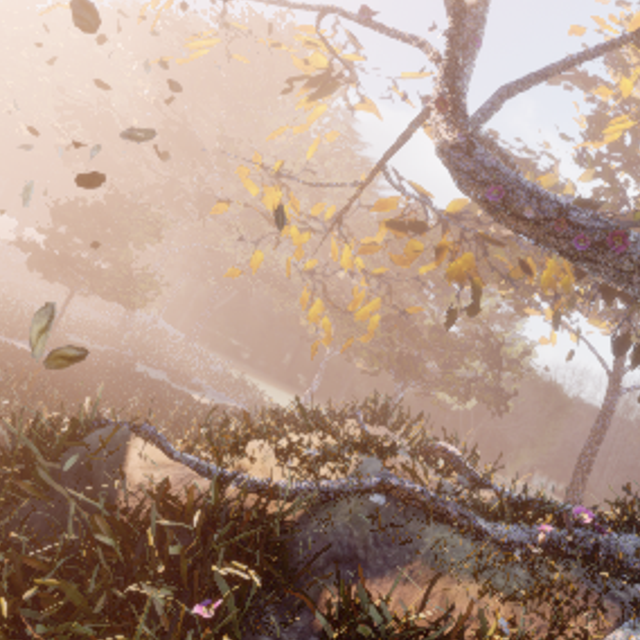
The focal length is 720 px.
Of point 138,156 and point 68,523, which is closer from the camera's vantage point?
point 68,523

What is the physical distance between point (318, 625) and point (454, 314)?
38.7 feet

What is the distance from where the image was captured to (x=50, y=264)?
133 ft

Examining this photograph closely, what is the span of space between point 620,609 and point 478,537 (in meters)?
2.35

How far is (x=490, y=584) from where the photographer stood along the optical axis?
9.94m

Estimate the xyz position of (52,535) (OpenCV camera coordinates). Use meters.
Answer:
(-3.23, 2.71, 10.39)

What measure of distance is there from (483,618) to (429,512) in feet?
8.28

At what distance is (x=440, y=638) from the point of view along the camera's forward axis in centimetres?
876

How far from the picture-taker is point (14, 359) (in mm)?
32941

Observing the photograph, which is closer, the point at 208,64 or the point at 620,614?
the point at 620,614

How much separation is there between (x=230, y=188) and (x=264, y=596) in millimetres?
56775

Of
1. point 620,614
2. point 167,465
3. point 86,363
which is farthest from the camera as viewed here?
point 86,363

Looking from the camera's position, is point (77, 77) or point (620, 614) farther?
point (77, 77)

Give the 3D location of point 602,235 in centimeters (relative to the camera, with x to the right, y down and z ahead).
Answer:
(490, -146, 1170)

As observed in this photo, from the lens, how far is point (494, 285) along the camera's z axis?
3887cm

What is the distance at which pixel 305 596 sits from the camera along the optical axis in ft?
30.4

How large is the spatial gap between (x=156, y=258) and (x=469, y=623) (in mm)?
58181

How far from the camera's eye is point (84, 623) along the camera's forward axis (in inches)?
355

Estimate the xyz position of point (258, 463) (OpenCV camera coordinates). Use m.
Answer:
(-0.93, 2.46, 13.29)

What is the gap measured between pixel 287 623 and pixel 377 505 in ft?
7.37

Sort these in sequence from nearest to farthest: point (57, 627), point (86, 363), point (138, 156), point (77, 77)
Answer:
point (57, 627)
point (86, 363)
point (138, 156)
point (77, 77)

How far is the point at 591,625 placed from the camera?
946 centimetres

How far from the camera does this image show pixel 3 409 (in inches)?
937
